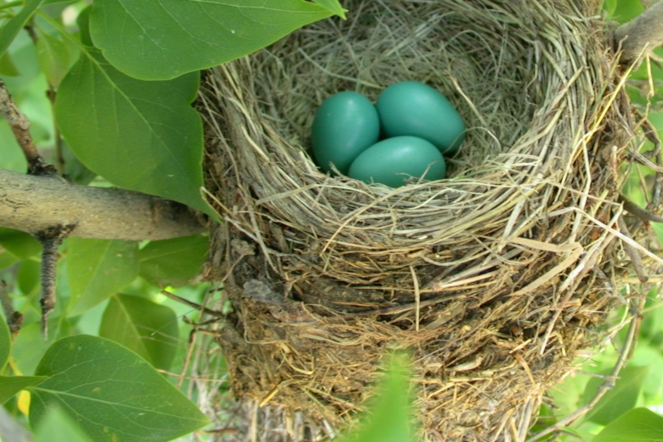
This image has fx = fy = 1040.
<question>Along whichever side is longest, how long is the blue egg at [398, 162], in inches? Leave out the unit.</question>
<answer>1.2</answer>
<question>What is the longest measurement of the egg clutch, in inches? Leave out the unit.</question>
<answer>2.0</answer>
<question>Distance from camera: which is greater, the thin twig at [604, 384] or the egg clutch?</question>
<answer>egg clutch</answer>
<question>closer one? the blue egg at [398, 162] / the green leaf at [187, 12]</question>
<answer>green leaf</answer>
